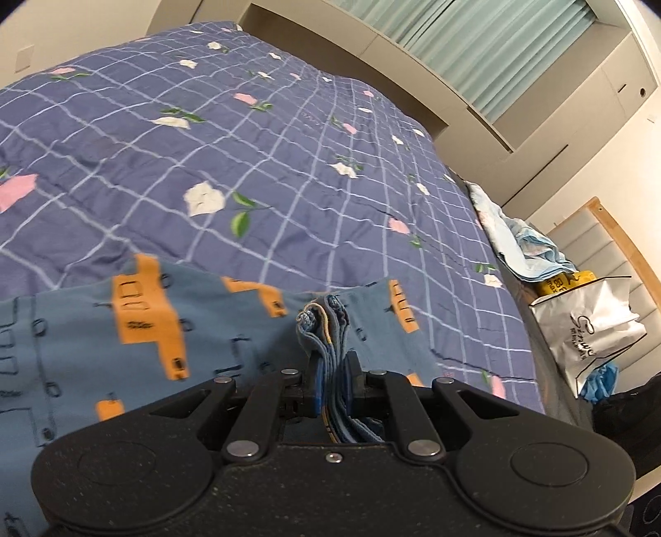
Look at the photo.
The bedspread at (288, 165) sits 40.7 cm from the camera.
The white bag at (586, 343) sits 64.8 cm from the camera.
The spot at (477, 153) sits 170.4 cm from the camera.
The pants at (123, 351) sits 15.5 cm from the camera.
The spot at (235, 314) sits 21.7 cm from the camera.
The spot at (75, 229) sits 17.2 cm from the camera.
